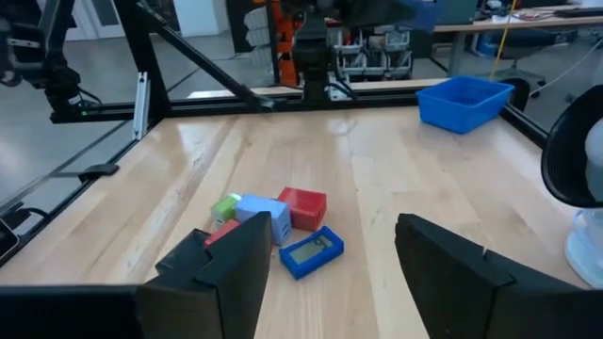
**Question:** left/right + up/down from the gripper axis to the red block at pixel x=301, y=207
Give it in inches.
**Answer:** 0.5 inches to the left; 4.4 inches down.

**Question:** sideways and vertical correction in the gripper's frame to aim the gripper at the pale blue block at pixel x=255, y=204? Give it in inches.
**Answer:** 2.5 inches to the left; 4.0 inches down.

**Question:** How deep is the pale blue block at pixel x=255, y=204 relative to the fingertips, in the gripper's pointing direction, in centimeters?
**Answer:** 21.4 centimeters.

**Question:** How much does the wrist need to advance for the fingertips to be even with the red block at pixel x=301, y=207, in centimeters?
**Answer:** 22.8 centimeters.

